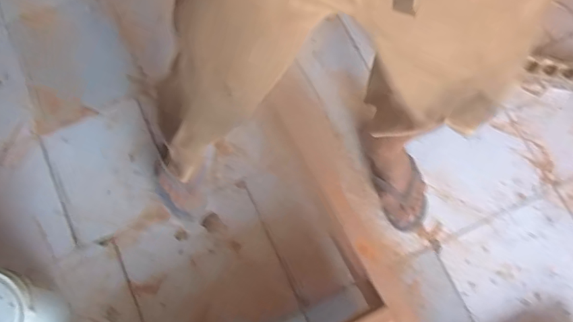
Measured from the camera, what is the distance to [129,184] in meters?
1.165

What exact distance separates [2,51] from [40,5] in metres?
0.153

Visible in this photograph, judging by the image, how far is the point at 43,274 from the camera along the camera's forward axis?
1.069 m

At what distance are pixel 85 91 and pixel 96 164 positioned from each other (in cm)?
18.7

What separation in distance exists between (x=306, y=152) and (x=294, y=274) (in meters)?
0.287

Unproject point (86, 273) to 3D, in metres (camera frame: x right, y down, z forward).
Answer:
(-0.426, 0.241, 1.070)

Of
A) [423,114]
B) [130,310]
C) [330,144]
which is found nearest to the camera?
[423,114]

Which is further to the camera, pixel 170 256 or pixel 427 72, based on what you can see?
pixel 170 256

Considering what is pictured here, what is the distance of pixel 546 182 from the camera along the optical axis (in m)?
1.173

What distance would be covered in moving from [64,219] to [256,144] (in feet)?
1.515

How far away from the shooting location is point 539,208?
1.174 meters

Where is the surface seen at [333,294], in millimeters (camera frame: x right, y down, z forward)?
(104, 292, 1114)

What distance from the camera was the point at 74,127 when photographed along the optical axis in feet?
3.902

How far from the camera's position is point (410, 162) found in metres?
1.125

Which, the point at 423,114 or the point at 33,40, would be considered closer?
the point at 423,114

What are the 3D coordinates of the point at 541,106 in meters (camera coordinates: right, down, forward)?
(0.614, -0.131, 1.254)

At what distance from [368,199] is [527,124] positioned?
17.14 inches

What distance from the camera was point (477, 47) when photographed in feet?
1.913

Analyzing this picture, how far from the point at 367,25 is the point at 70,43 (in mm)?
953

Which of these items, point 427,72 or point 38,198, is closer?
point 427,72

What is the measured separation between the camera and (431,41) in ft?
1.879

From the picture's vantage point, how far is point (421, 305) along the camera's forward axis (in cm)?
108.1

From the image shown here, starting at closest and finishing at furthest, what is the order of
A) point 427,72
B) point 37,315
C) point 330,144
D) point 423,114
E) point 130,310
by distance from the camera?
1. point 427,72
2. point 423,114
3. point 37,315
4. point 130,310
5. point 330,144
